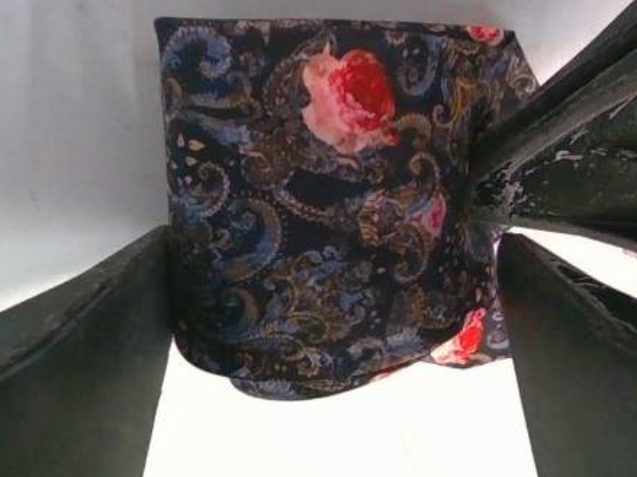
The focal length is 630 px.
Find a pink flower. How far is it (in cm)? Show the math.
Position in the image: (347, 115)
Edge pixels: (349, 51), (349, 152)
Apparent size = 152 − 51 = 101 px
Actual size ≈ 1.8 cm
Depth = focal length × actual size / apparent size = 630 × 1.8 / 101 = 11.2 cm
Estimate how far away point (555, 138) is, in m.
0.13
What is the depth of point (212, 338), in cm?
12.5
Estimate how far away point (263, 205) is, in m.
0.12
